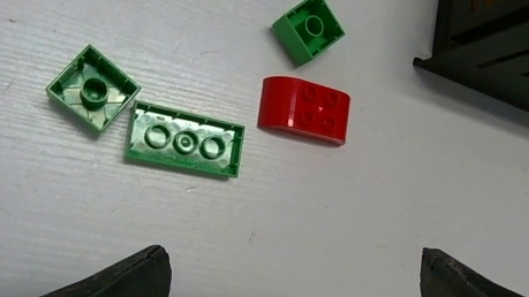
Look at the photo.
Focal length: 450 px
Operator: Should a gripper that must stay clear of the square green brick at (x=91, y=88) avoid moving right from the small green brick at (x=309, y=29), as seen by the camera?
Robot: No
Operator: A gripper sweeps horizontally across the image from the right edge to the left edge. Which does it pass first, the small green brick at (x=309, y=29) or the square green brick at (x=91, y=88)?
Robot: The small green brick
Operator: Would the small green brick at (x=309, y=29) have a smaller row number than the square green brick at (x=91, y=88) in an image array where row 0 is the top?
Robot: Yes
